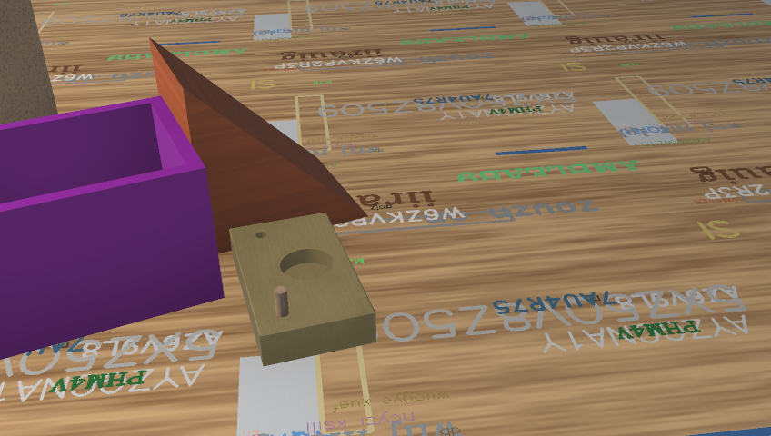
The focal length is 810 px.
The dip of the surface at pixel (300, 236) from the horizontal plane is 0°.
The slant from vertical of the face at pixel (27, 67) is 0°.
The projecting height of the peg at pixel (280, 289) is 0.01 m.
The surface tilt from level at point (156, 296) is 90°.
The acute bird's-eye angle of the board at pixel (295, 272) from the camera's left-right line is 72°.
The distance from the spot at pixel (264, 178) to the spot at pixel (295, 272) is 0.04 m.
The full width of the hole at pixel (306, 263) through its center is 0.02 m.
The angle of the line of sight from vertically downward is 58°.
